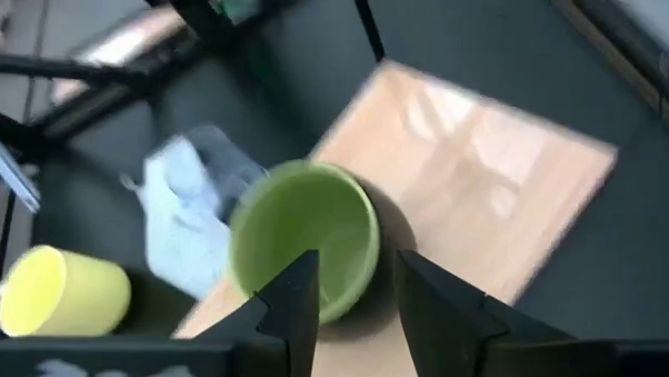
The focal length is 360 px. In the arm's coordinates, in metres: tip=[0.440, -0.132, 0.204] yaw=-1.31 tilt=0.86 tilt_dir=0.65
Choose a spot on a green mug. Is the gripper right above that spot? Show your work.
Green mug: at (303, 211)
Spot straight below the gripper: (440, 324)
Offset right in the picture ≈ -0.059 m
Offset up in the picture ≈ 0.056 m
Picture right, in the arm's axes = (cos(yaw), sin(yaw)) = (cos(-1.31), sin(-1.31)) = (0.258, -0.966)
Picture up, in the arm's axes = (-sin(yaw), cos(yaw)) = (0.966, 0.258)
Move = offset right * picture right + offset up * picture up = -0.059 * (0.258, -0.966) + 0.056 * (0.966, 0.258) = (0.039, 0.071) m
New position = tip + move = (0.440, -0.132) + (0.039, 0.071) = (0.479, -0.061) m
Length of the move = sqrt(0.039^2 + 0.071^2) = 0.081 m
Lined up (within 0.02 m)? 0.081 >= 0.02, so no
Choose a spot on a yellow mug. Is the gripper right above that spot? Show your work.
Yellow mug: at (65, 288)
Spot straight below the gripper: (440, 324)
Offset right in the picture ≈ -0.325 m
Offset up in the picture ≈ 0.033 m
Picture right, in the arm's axes = (cos(yaw), sin(yaw)) = (cos(-1.31), sin(-1.31)) = (0.258, -0.966)
Picture up, in the arm's axes = (-sin(yaw), cos(yaw)) = (0.966, 0.258)
Move = offset right * picture right + offset up * picture up = -0.325 * (0.258, -0.966) + 0.033 * (0.966, 0.258) = (-0.052, 0.322) m
New position = tip + move = (0.440, -0.132) + (-0.052, 0.322) = (0.388, 0.190) m
Length of the move = sqrt((-0.052)^2 + 0.322^2) = 0.326 m
Lined up (within 0.02 m)? 0.326 >= 0.02, so no
